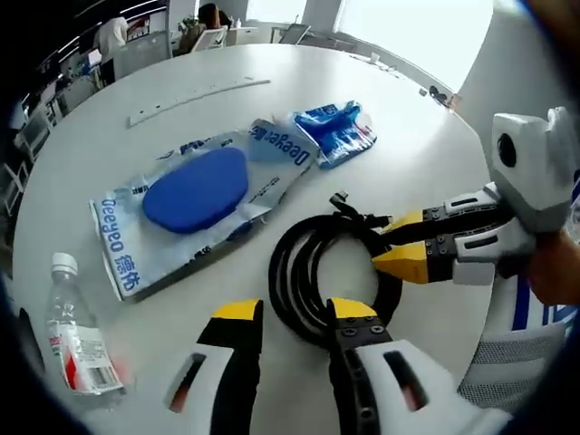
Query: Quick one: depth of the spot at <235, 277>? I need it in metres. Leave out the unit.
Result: 0.13
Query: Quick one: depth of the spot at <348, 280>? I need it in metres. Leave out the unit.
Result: 0.14
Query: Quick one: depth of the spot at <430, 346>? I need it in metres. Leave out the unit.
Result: 0.12
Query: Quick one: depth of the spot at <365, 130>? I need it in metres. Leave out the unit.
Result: 0.26
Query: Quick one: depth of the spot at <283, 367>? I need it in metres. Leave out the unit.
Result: 0.10
